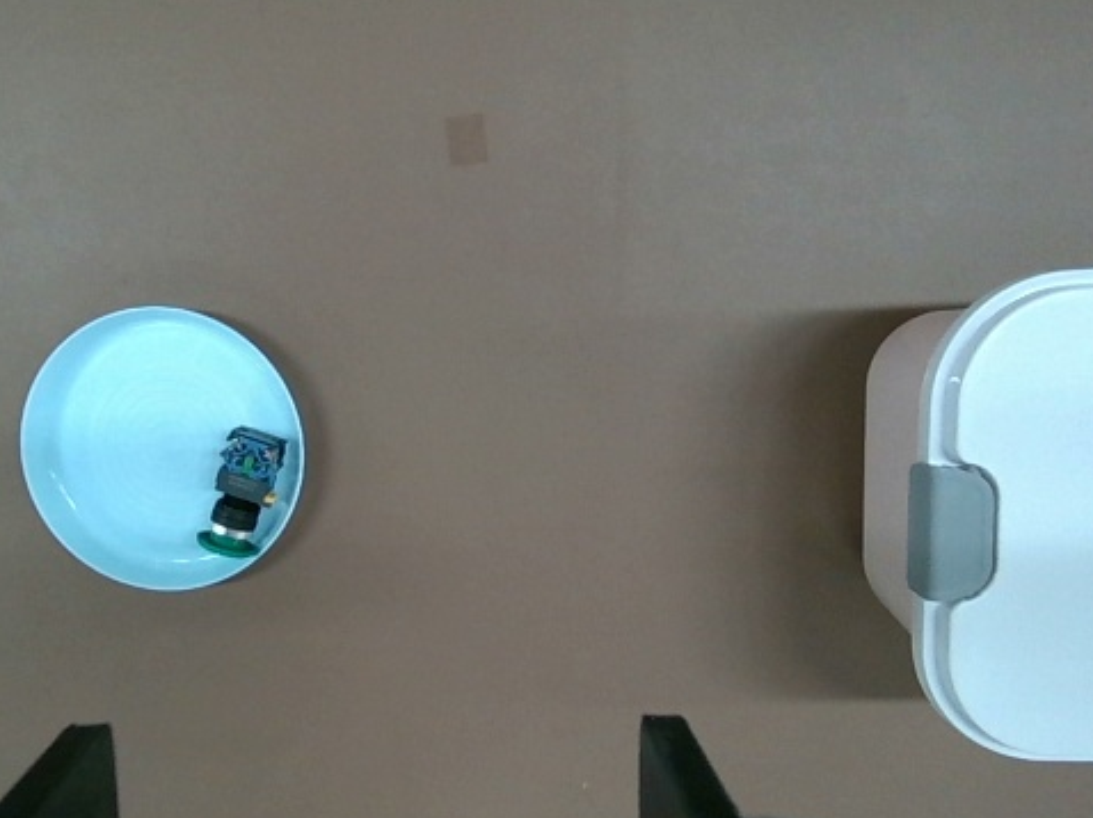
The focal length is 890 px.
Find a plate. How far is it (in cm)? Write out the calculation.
Pixel: (113, 437)
Edge pixels: (19, 448), (305, 448)
Apparent size = 305 - 19 = 286 px
Actual size ≈ 18.7 cm
Depth = focal length × actual size / apparent size = 890 × 18.7 / 286 = 58.2 cm
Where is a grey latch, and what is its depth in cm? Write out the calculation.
Pixel: (954, 533)
Edge pixels: (949, 604), (954, 467)
Apparent size = √((954 - 949)² + (604 - 467)²) = 137 px
Actual size ≈ 6.5 cm
Depth = focal length × actual size / apparent size = 890 × 6.5 / 137 = 42.2 cm
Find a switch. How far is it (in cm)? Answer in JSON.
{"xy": [245, 494], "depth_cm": 55.0}
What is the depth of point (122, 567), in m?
0.581
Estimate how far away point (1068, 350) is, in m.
0.398
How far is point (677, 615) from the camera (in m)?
0.577
